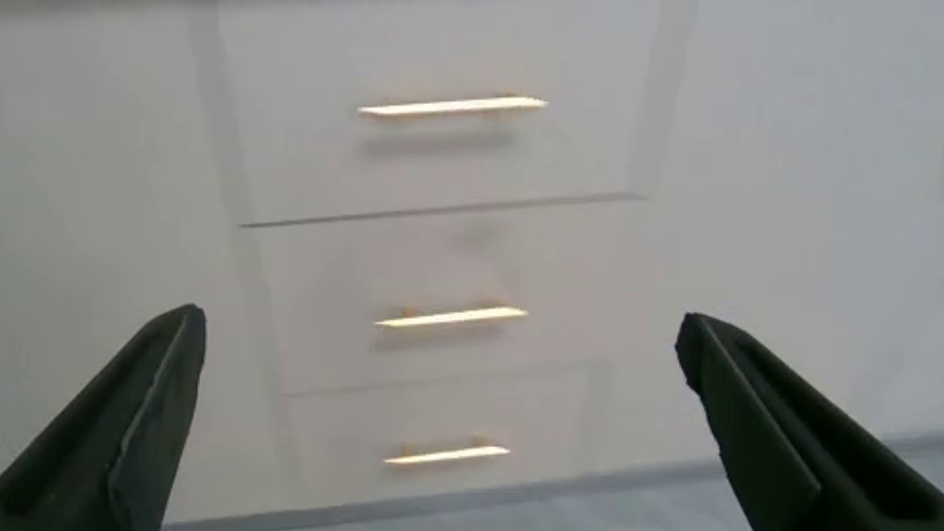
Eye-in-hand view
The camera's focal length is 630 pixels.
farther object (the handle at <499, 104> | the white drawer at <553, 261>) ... the white drawer
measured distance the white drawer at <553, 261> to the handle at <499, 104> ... 7.5 in
